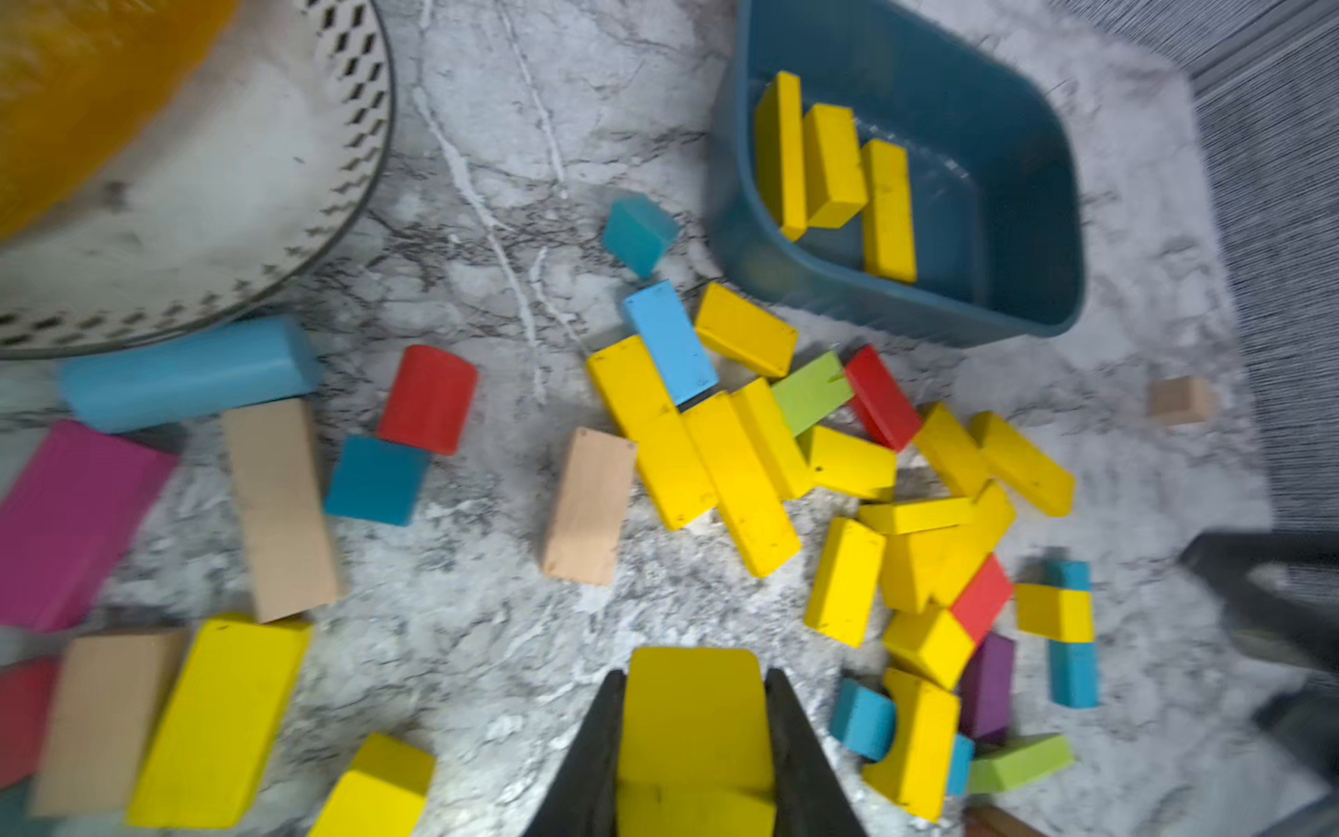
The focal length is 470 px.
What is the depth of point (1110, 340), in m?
0.393
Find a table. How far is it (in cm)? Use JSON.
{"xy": [471, 652], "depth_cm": 19.9}
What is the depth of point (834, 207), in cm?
27.3
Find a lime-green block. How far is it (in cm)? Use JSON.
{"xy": [811, 391], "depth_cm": 26.2}
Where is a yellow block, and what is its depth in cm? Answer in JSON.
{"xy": [694, 733], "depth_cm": 7.6}
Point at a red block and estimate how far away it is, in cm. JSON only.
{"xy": [880, 398], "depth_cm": 27.9}
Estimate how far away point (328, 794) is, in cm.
17.8
